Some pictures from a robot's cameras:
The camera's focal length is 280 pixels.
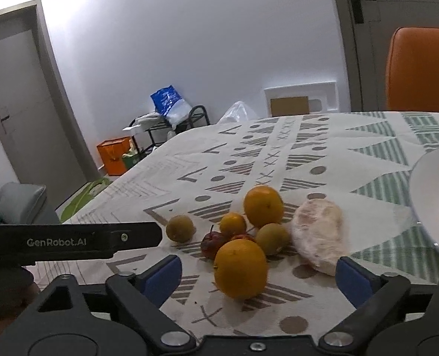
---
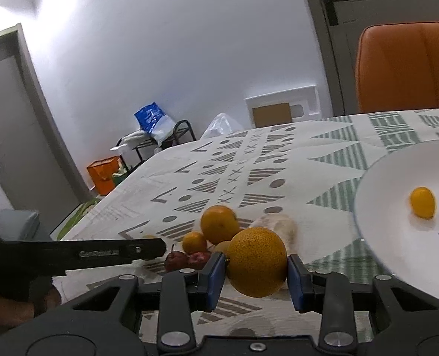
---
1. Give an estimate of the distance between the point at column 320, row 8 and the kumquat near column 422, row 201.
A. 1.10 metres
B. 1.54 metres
B.
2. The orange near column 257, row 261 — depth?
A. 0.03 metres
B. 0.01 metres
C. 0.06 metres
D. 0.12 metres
D.
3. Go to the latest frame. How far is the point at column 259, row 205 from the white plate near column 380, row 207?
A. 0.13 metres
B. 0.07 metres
A.
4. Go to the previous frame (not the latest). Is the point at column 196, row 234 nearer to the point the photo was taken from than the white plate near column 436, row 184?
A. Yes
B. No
B.
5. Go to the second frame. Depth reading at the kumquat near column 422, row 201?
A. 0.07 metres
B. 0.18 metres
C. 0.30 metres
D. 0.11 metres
B.
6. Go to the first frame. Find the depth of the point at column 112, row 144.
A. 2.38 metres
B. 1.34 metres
A.
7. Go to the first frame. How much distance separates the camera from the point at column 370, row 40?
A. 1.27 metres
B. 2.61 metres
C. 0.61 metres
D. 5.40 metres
A.
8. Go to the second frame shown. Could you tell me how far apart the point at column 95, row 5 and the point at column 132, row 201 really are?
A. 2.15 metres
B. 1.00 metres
A.
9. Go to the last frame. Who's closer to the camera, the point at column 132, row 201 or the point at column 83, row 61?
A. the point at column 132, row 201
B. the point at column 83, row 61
A.
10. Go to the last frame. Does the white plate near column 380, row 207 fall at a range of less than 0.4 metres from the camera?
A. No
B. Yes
B.
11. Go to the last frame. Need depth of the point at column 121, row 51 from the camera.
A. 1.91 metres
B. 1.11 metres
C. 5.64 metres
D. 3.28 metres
A.
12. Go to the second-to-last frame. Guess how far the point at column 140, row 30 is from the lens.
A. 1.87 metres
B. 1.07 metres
A.
